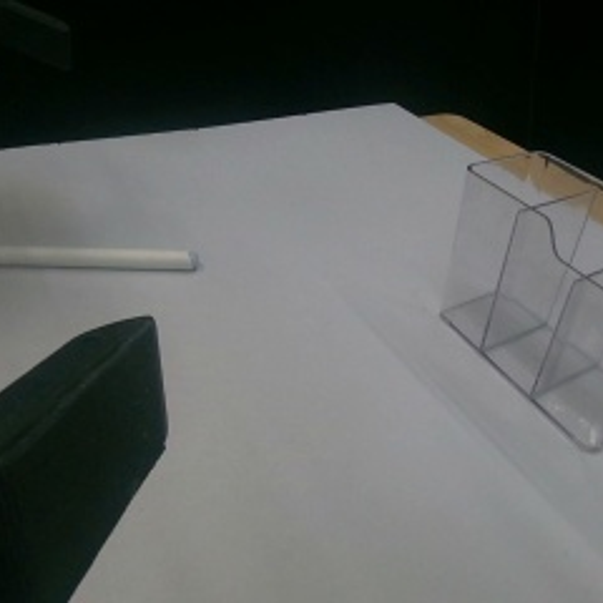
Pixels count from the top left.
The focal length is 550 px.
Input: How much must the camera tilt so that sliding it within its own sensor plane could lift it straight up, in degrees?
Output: 38
